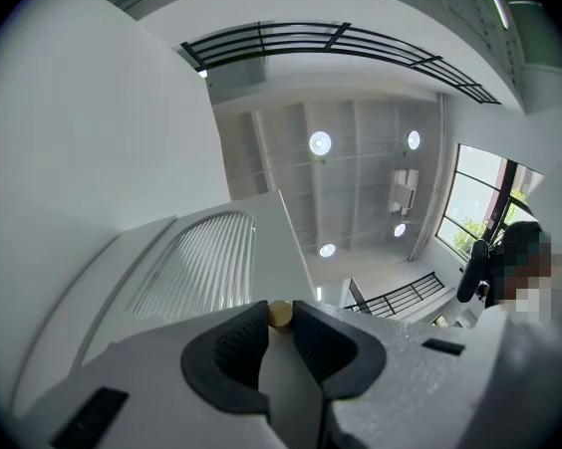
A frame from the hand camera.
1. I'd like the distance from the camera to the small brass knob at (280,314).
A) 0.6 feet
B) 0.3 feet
B
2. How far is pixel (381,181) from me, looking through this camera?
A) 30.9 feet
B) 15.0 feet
B
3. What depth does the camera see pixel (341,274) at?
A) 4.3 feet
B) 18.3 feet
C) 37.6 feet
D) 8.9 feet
B
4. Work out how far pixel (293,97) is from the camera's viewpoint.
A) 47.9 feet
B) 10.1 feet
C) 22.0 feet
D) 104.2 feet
B
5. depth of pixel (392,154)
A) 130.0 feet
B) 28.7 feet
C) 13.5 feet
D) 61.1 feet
C
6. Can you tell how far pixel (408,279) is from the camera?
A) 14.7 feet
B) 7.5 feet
A
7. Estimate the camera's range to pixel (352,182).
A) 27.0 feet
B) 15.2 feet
B
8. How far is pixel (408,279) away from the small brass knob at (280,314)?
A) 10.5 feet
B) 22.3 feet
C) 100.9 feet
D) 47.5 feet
B
